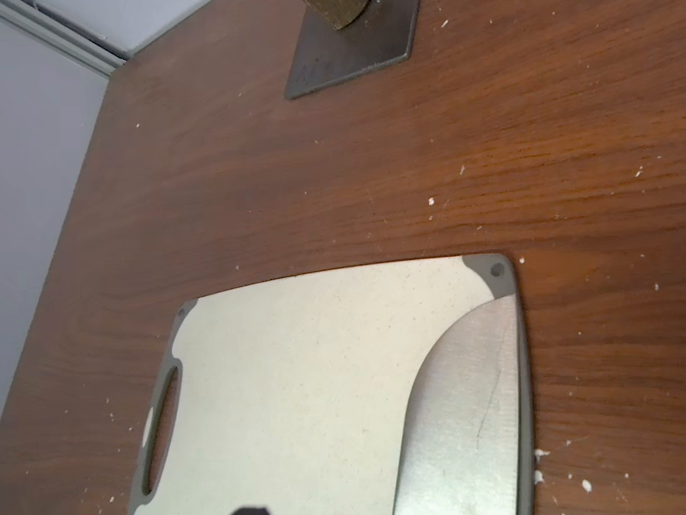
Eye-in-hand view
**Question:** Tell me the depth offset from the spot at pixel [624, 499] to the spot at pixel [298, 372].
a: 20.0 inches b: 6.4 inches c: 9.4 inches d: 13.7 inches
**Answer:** b: 6.4 inches

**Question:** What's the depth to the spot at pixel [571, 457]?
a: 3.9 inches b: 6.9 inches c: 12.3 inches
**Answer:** b: 6.9 inches

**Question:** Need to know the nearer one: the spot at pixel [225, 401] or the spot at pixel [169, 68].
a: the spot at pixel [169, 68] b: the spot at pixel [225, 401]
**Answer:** b: the spot at pixel [225, 401]

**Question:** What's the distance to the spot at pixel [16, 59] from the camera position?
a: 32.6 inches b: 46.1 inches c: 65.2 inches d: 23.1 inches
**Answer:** a: 32.6 inches

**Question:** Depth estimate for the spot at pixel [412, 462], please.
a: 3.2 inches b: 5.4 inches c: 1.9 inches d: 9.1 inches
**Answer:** d: 9.1 inches

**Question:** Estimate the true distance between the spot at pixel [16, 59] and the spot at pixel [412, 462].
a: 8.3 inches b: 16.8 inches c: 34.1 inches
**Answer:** c: 34.1 inches

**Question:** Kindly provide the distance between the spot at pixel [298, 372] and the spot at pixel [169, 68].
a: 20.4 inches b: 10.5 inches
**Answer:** a: 20.4 inches

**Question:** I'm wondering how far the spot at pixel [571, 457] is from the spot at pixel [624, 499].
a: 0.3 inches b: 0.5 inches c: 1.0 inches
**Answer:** c: 1.0 inches

